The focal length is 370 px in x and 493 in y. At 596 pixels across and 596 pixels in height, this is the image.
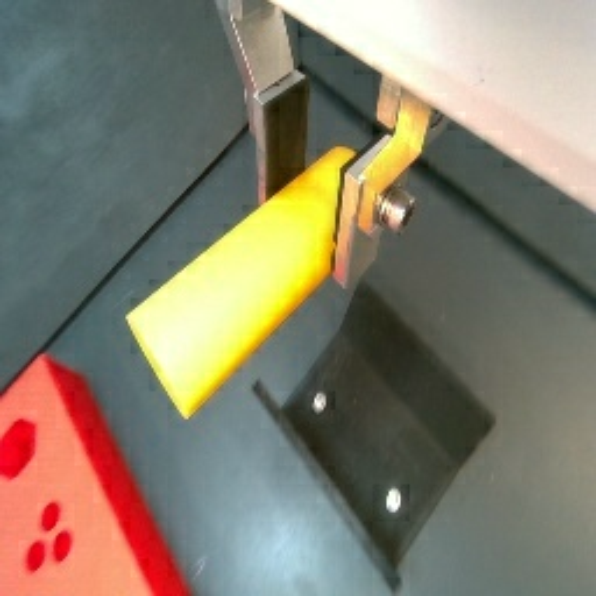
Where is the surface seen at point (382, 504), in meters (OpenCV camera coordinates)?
(0.066, 0.110, 0.262)

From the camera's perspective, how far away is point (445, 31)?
0.065 m

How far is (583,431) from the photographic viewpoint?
25.9 centimetres

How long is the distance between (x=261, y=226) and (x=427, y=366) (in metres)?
0.177

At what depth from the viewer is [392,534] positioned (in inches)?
10.04

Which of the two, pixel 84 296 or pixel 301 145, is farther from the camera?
pixel 84 296

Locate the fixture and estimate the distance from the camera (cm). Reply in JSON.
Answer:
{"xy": [373, 420], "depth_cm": 28.2}

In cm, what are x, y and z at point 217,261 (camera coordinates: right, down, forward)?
(-2.5, -1.0, 12.5)

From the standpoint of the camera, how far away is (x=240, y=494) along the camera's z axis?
0.290 m

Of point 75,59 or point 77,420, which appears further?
point 75,59

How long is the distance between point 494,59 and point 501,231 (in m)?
0.300

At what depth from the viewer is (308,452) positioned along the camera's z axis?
0.235m

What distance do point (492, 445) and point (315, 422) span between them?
132 mm

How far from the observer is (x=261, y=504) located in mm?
285

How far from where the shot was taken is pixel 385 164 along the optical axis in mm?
114

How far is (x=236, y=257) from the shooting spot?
126mm

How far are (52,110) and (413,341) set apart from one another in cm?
35.6

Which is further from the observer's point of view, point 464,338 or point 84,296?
point 84,296
